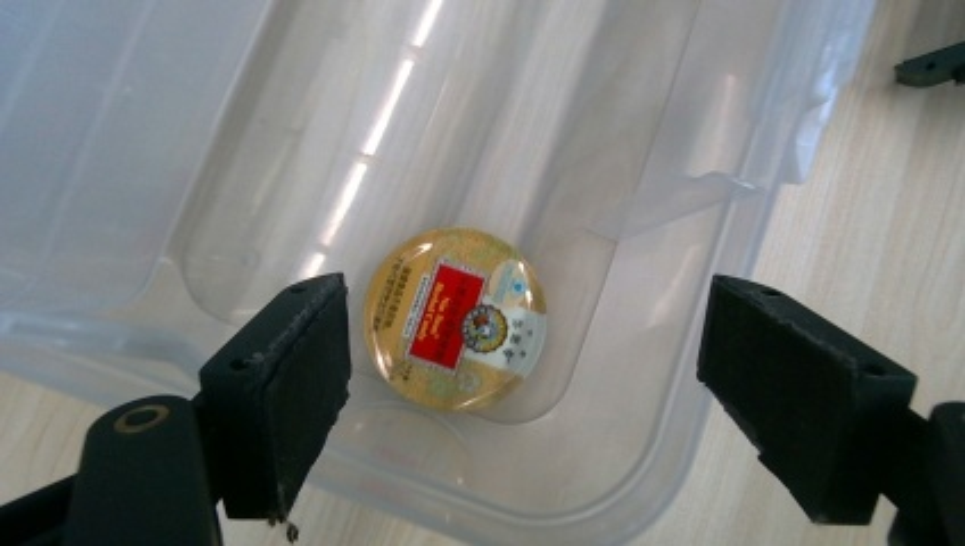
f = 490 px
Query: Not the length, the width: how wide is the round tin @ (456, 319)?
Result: 68mm
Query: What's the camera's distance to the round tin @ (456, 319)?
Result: Approximately 186mm.
